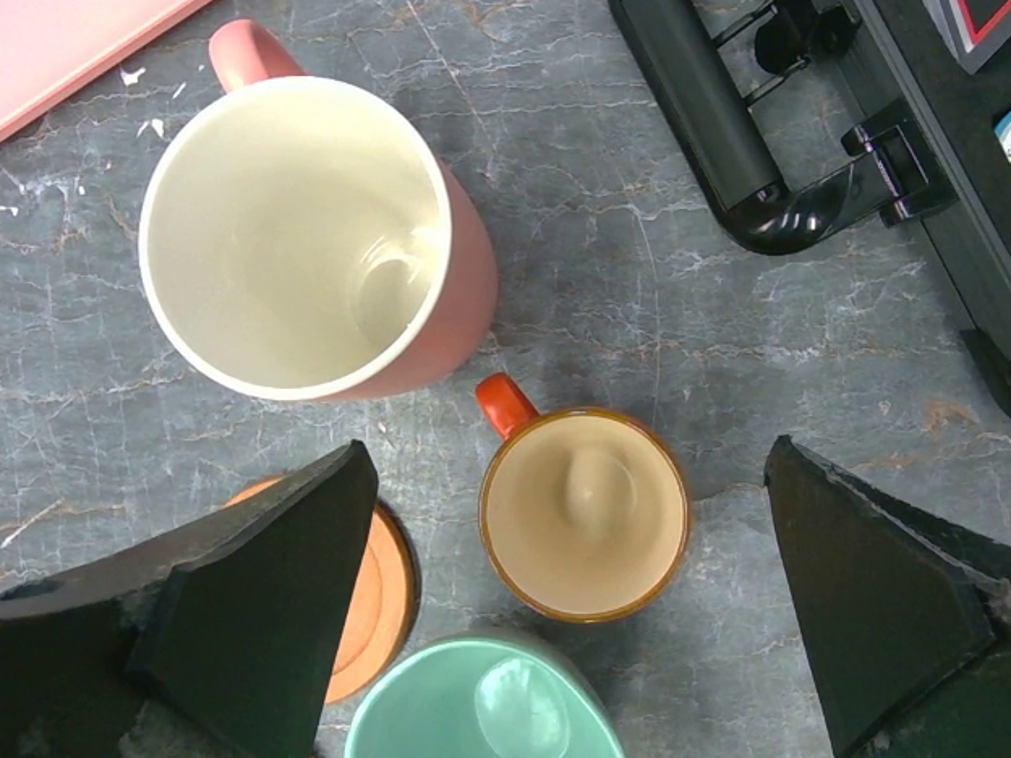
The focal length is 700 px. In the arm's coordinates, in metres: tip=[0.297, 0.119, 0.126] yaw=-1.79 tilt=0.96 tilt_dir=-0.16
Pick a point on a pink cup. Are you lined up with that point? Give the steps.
Pink cup: at (319, 276)
Going straight down, the gripper lands at: (598, 445)
Offset right in the picture ~ -0.099 m
Offset up in the picture ~ 0.061 m
Picture right, in the arm's axes = (cos(yaw), sin(yaw)) = (cos(-1.79), sin(-1.79)) = (-0.217, -0.976)
Picture up, in the arm's axes = (-sin(yaw), cos(yaw)) = (0.976, -0.217)
Move = offset right * picture right + offset up * picture up = -0.099 * (-0.217, -0.976) + 0.061 * (0.976, -0.217) = (0.081, 0.083) m
New position = tip + move = (0.297, 0.119) + (0.081, 0.083) = (0.378, 0.202) m
Distance to move = sqrt(0.081**2 + 0.083**2) = 0.116 m
Lined up (within 0.02 m)? 0.116 >= 0.02, so no
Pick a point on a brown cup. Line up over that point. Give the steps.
Brown cup: at (582, 491)
Going straight down, the gripper lands at: (598, 445)
Offset right in the picture ~ -0.006 m
Offset up in the picture ~ -0.018 m
Picture right, in the arm's axes = (cos(yaw), sin(yaw)) = (cos(-1.79), sin(-1.79)) = (-0.217, -0.976)
Picture up, in the arm's axes = (-sin(yaw), cos(yaw)) = (0.976, -0.217)
Move = offset right * picture right + offset up * picture up = -0.006 * (-0.217, -0.976) + (-0.018) * (0.976, -0.217) = (-0.016, 0.010) m
New position = tip + move = (0.297, 0.119) + (-0.016, 0.010) = (0.281, 0.129) m
Distance to move = sqrt((-0.016)**2 + 0.010**2) = 0.019 m
Already lined up (within 0.02 m)? 0.019 < 0.02, so yes
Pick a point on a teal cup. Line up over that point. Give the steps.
Teal cup: at (482, 702)
Going straight down, the gripper lands at: (598, 445)
Offset right in the picture ~ -0.045 m
Offset up in the picture ~ -0.097 m
Picture right, in the arm's axes = (cos(yaw), sin(yaw)) = (cos(-1.79), sin(-1.79)) = (-0.217, -0.976)
Picture up, in the arm's axes = (-sin(yaw), cos(yaw)) = (0.976, -0.217)
Move = offset right * picture right + offset up * picture up = -0.045 * (-0.217, -0.976) + (-0.097) * (0.976, -0.217) = (-0.085, 0.065) m
New position = tip + move = (0.297, 0.119) + (-0.085, 0.065) = (0.212, 0.184) m
Distance to move = sqrt((-0.085)**2 + 0.065**2) = 0.107 m
Already lined up (within 0.02 m)? 0.107 >= 0.02, so no
